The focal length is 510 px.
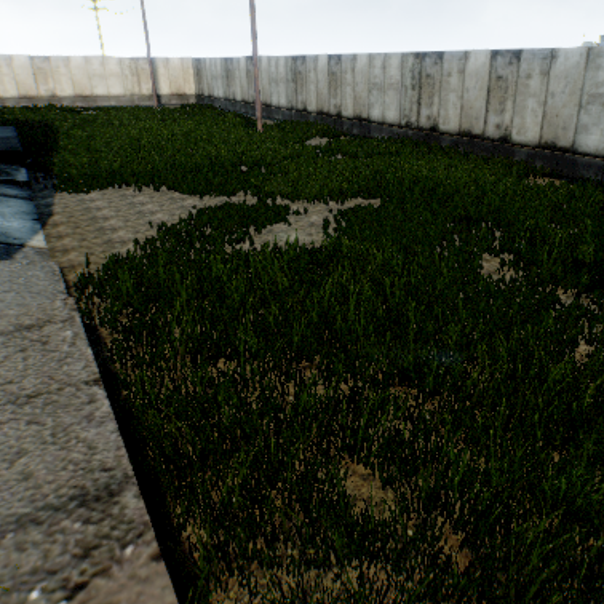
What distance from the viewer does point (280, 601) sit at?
3.22 meters

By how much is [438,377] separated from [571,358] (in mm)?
1409

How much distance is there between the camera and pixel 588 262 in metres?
7.89

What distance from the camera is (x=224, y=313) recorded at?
21.1ft

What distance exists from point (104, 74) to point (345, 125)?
84.8 ft

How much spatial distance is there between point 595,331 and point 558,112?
11.1m

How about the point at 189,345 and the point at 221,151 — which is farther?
the point at 221,151

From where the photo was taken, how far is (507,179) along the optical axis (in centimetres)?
1296

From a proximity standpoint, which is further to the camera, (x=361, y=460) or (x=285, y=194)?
(x=285, y=194)

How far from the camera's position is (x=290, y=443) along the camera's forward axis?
4.32 metres

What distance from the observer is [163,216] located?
39.8 ft

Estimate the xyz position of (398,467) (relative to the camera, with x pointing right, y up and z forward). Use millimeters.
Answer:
(799, -1332, 4120)

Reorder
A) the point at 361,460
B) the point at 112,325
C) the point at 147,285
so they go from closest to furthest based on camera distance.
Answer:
the point at 361,460 < the point at 112,325 < the point at 147,285

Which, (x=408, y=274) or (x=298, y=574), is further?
(x=408, y=274)

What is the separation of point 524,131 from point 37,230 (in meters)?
14.3

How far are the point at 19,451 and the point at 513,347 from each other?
4501 millimetres

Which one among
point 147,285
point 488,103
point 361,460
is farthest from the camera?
point 488,103

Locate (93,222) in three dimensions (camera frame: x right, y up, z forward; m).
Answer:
(-4.51, 1.77, 11.75)

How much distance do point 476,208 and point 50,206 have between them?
1033cm

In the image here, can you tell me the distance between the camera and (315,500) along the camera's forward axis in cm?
407

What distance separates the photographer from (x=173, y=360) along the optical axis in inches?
230

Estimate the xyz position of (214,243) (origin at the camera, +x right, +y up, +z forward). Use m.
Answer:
(-1.60, 1.12, 9.88)

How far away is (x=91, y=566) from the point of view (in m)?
2.97
